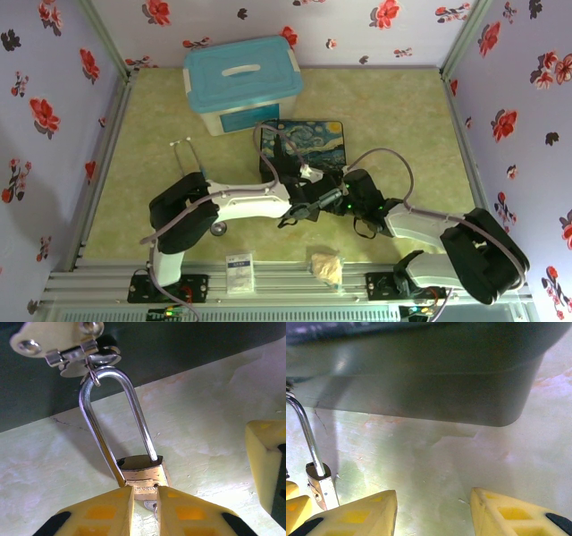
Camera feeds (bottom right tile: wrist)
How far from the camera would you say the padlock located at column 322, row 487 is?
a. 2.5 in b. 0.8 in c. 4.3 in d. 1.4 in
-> c
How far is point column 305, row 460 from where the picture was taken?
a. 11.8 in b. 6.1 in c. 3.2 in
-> b
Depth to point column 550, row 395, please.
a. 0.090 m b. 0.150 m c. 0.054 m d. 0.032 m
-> a
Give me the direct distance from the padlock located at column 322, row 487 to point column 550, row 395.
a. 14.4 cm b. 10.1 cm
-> a
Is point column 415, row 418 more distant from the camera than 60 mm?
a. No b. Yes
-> b
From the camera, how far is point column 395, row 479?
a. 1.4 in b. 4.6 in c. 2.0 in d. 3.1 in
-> b
